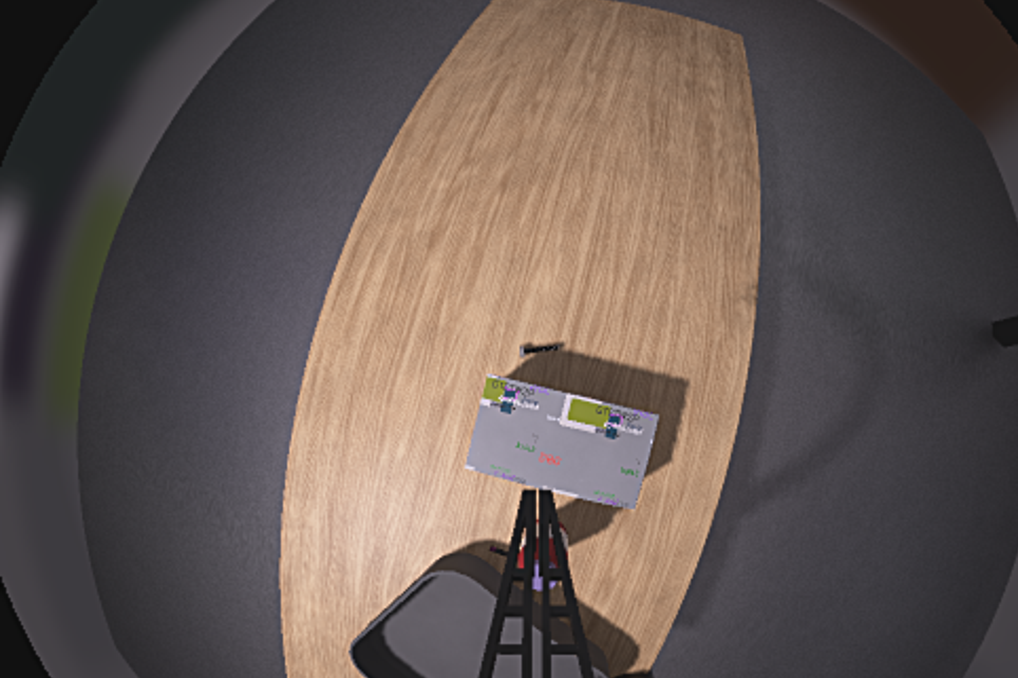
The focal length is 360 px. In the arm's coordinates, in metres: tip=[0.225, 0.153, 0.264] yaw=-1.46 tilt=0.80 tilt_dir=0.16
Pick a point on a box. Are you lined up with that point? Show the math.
Box: pixel (560, 442)
Where the gripper would land if lowered vertically: (552, 436)
Error right in the image ≈ 0.007 m
Error up in the image ≈ -0.006 m
Image right, in the arm's axes = (cos(yaw), sin(yaw)) = (cos(-1.46), sin(-1.46)) = (0.111, -0.994)
Image up, in the arm's axes = (-sin(yaw), cos(yaw)) = (0.994, 0.111)
Move = error right · image right + error up · image up = 0.007 · (0.111, -0.994) + (-0.006) · (0.994, 0.111) = (-0.005, -0.008) m
Goal = tip + move = (0.225, 0.153) + (-0.005, -0.008) = (0.220, 0.145) m
Distance to move = √((-0.005)² + (-0.008)²) = 0.009 m
Lined up (within 0.02 m)? 0.009 < 0.02, so yes
